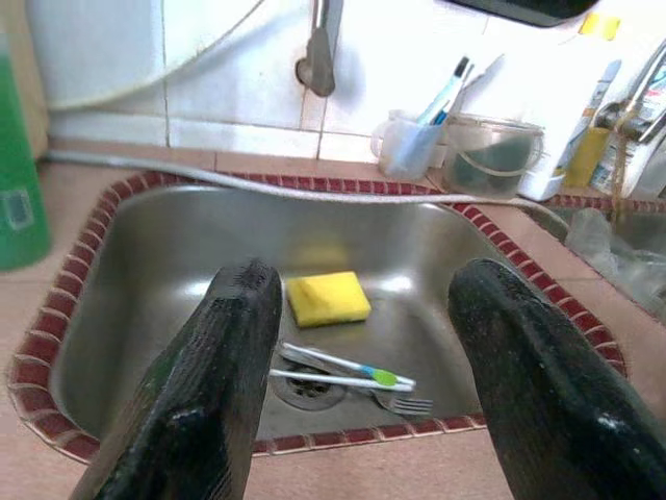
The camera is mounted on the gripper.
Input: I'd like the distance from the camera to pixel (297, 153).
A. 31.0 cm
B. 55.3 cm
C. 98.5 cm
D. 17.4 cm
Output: B
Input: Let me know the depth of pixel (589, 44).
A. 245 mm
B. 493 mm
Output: B
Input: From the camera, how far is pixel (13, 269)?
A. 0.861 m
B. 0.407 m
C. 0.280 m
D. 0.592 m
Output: C
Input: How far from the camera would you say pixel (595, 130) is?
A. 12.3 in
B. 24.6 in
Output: B
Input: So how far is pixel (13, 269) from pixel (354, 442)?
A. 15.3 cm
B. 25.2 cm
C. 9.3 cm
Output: B
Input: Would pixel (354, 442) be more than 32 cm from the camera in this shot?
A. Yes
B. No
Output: B
